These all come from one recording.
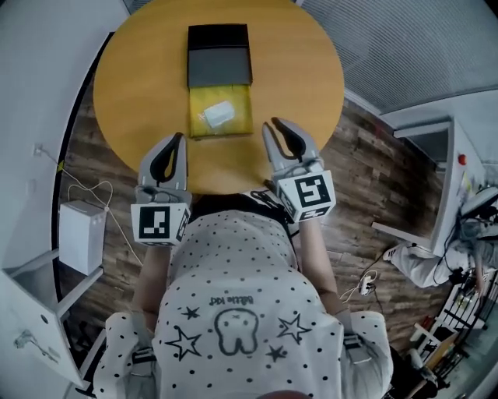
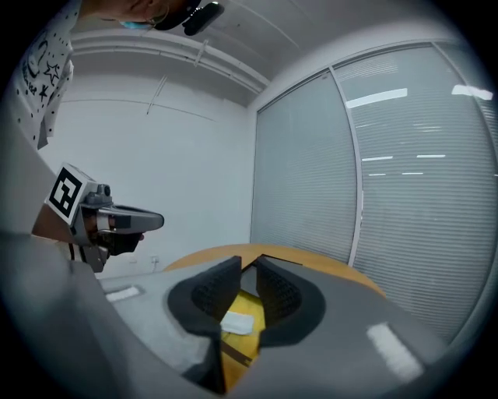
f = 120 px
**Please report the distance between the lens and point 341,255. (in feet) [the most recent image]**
2.1 feet

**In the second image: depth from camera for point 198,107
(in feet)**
4.3 feet

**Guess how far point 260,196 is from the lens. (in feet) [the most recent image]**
4.5 feet

